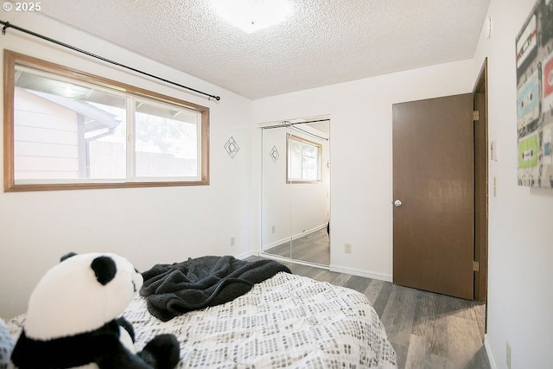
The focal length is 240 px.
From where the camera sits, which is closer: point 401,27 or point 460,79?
point 401,27

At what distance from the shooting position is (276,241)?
3.97 metres

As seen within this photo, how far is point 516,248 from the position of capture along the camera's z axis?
3.80 feet

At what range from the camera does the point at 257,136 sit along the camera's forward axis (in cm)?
389

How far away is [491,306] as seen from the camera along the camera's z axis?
163cm

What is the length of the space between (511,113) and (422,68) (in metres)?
1.81

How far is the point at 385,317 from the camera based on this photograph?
6.79 feet

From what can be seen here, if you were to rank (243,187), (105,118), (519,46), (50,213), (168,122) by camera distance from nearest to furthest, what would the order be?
1. (519,46)
2. (50,213)
3. (105,118)
4. (168,122)
5. (243,187)

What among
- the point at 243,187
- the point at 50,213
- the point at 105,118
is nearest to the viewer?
the point at 50,213

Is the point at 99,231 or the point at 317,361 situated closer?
the point at 317,361

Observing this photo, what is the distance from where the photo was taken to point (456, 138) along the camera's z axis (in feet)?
7.83

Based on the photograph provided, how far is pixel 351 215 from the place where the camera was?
3.10 meters

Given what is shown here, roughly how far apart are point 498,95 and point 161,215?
3027mm

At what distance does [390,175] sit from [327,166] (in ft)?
3.11

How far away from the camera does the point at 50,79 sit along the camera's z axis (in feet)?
6.36

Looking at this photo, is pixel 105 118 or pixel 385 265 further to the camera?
pixel 385 265

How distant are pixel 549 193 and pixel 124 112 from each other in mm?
3035

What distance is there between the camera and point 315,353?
90 centimetres

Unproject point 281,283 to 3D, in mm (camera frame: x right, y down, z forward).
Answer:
(32, 658, 1579)

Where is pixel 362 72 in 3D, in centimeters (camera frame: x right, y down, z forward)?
(103, -134, 282)

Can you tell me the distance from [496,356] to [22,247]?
329cm

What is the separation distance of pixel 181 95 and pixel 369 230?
2855mm

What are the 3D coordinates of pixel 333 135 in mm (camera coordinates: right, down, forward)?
(769, -669, 3209)
